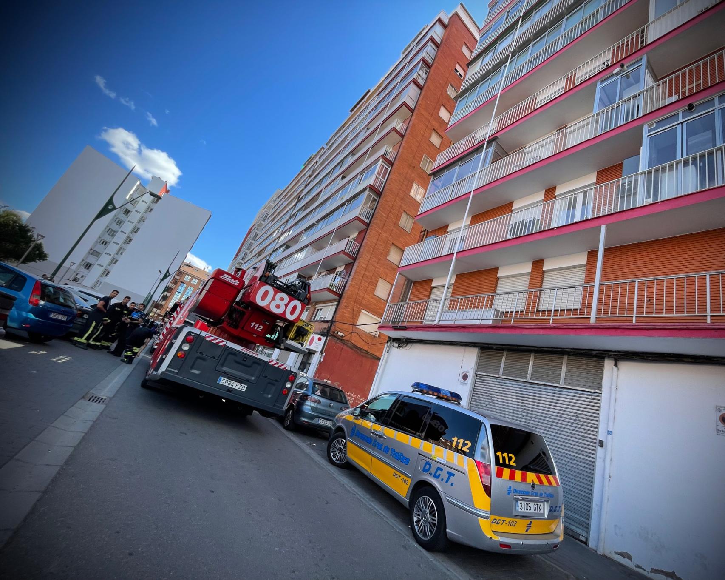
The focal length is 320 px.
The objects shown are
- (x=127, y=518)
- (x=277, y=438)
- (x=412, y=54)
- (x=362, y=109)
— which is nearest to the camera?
(x=127, y=518)

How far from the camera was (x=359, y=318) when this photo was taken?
1936 centimetres

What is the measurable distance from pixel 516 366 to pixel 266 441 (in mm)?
6577

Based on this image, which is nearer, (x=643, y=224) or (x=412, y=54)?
(x=643, y=224)

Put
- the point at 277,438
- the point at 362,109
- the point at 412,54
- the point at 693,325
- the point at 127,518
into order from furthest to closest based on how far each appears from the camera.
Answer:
the point at 362,109, the point at 412,54, the point at 277,438, the point at 693,325, the point at 127,518

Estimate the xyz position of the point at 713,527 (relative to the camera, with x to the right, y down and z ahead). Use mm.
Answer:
(5256, 3556, 4828)

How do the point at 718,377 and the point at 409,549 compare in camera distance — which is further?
the point at 718,377

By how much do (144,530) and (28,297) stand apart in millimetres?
7080

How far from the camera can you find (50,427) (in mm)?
3605

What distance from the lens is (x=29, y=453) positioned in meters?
2.93

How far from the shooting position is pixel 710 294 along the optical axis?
627 cm

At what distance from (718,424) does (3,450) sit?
9302 millimetres

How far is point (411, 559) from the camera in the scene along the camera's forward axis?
3.37m

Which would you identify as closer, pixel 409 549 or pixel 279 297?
pixel 409 549

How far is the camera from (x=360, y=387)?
17.9 m

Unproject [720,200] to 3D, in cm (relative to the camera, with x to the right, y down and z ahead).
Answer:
(707, -176, 637)

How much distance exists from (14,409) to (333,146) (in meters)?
40.6

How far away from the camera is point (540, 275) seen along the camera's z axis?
9938mm

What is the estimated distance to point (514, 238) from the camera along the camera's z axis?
9.90m

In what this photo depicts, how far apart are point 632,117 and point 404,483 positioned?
11.1 metres

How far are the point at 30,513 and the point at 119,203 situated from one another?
12862mm

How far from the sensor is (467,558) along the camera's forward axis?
3.84m

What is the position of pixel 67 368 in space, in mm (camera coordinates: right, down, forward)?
(-5909, 1564, 6461)
